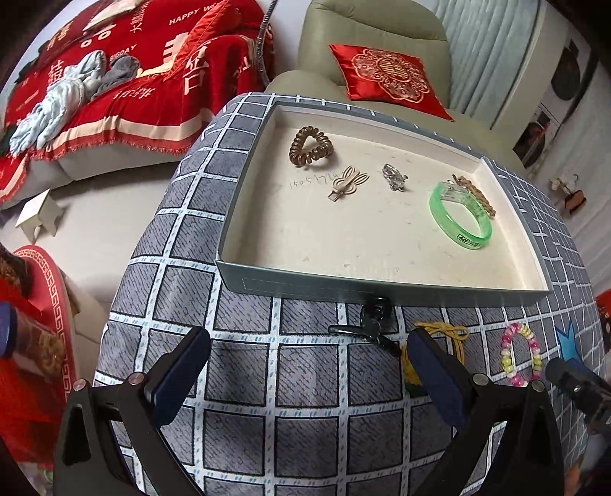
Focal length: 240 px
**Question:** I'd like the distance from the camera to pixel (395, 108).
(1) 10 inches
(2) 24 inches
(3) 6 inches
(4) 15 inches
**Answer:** (2) 24 inches

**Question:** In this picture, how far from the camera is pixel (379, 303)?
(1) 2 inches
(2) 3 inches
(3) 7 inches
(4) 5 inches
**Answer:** (4) 5 inches

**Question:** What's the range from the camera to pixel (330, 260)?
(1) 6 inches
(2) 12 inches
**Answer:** (1) 6 inches

